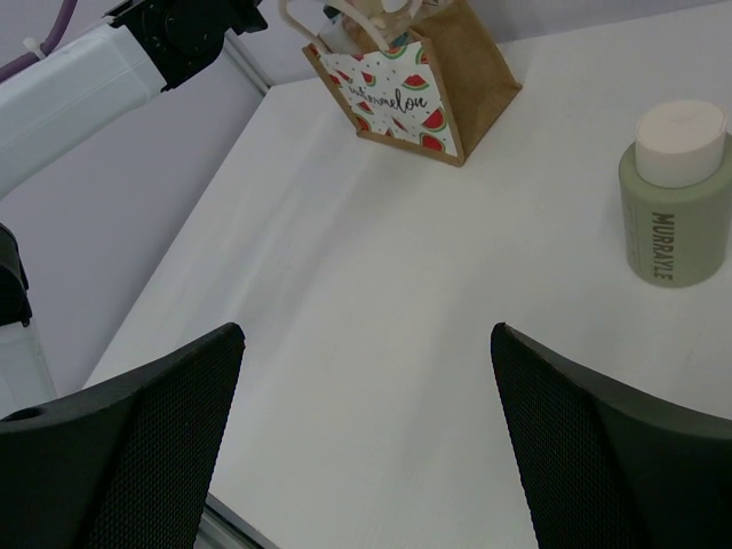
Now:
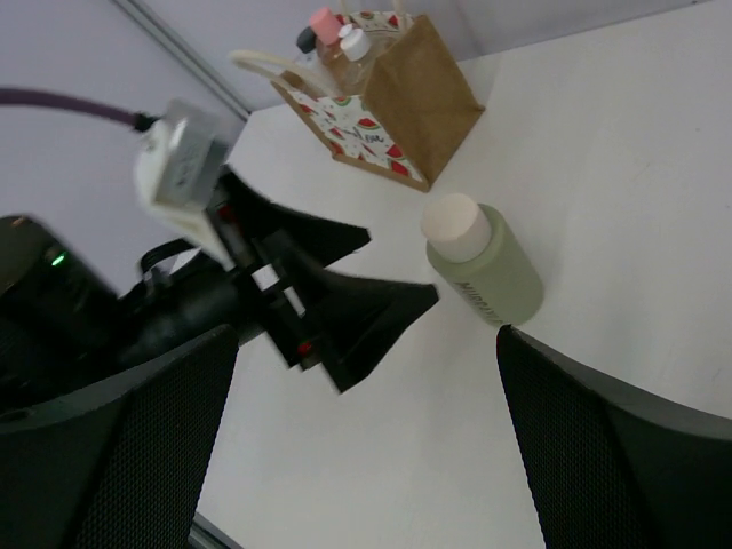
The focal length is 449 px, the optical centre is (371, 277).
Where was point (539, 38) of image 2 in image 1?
[577, 23]
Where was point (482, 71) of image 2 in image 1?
[515, 54]
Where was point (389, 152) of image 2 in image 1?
[426, 122]
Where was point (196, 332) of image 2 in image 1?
moved
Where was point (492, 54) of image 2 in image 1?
[528, 37]
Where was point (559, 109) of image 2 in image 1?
[599, 91]
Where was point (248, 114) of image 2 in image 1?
[267, 89]
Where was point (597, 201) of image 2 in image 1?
hidden
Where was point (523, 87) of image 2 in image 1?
[560, 69]
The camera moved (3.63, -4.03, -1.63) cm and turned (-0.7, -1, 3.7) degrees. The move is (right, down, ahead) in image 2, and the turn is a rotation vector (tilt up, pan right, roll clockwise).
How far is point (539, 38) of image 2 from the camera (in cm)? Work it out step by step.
Match in image 1: (577, 23)
Lens distortion: small
With the camera's turn undone = (577, 23) rotated by (0.7, 1, -3.7) degrees = (571, 0)
Shift in y = 0 - 38 = -38 px
Pixels from centre = 0 - 277 = -277 px
Depth = (focal length · move down - pixels from centre · move ahead) / shift = (449 · (-4.03) - (-277) · (-1.63)) / (-38) = (-1809.47 - 451.51) / (-38) = -2260.98 / (-38) = 59.5 cm
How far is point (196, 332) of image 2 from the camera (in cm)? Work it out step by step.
Match in image 1: it moved, so can't triangulate
Depth ≈ 23.7 cm
